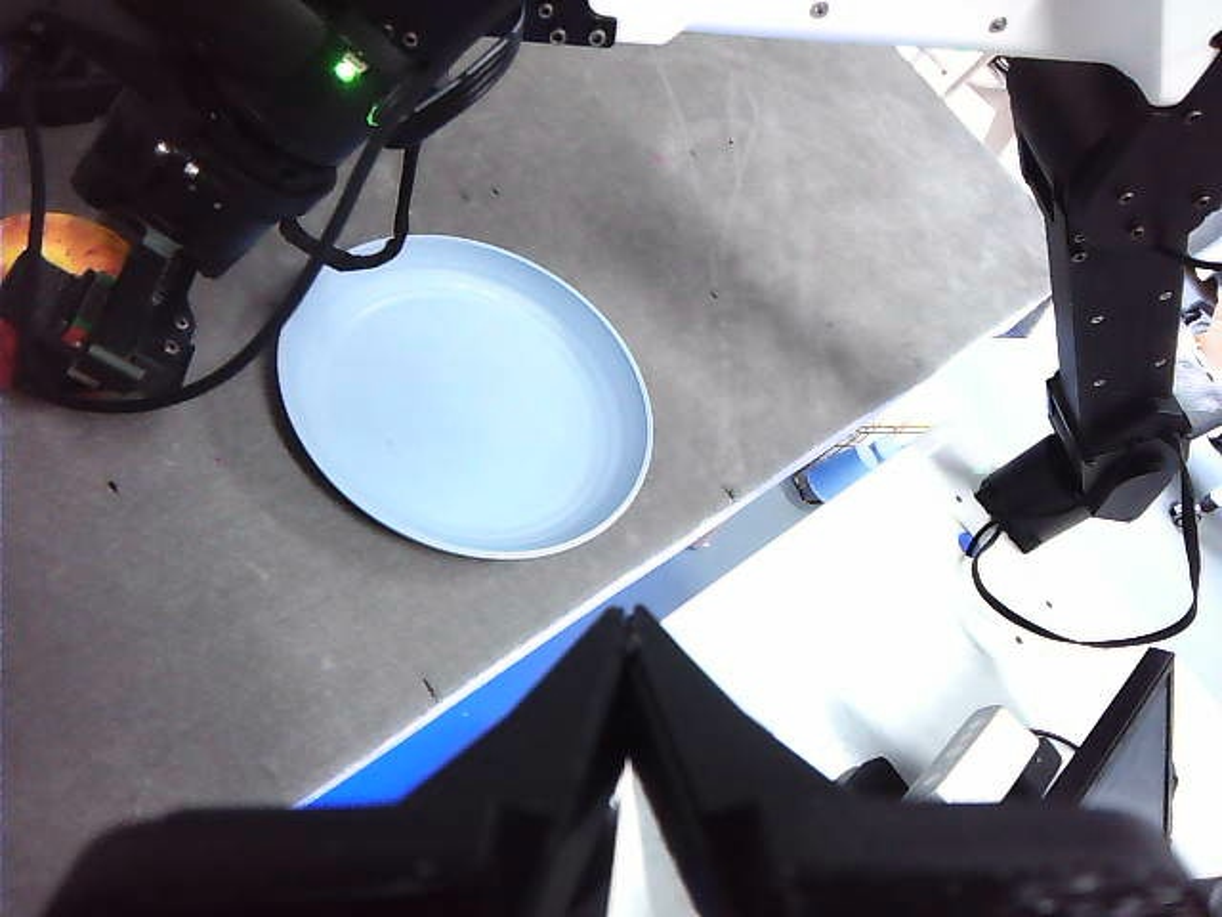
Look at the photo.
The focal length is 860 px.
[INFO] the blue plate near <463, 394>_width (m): 0.192
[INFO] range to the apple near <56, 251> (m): 0.344
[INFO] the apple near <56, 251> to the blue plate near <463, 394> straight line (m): 0.187
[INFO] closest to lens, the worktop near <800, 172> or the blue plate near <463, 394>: blue plate
